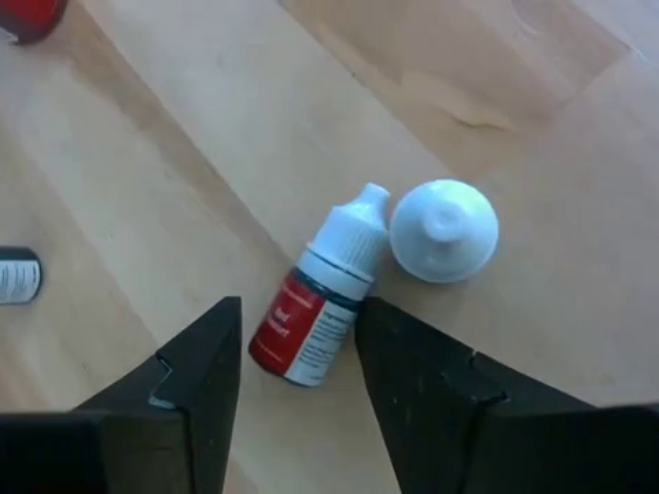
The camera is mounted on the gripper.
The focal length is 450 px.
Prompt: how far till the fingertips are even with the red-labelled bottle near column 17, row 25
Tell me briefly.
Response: The red-labelled bottle near column 17, row 25: 5.0 cm.

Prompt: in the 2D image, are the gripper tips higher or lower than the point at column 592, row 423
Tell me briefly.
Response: The gripper tips are higher in the 2D image.

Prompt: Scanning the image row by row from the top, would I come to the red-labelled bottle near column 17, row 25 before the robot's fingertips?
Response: Yes.

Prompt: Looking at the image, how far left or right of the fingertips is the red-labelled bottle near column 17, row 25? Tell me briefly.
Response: 8.5 cm left, approximately.

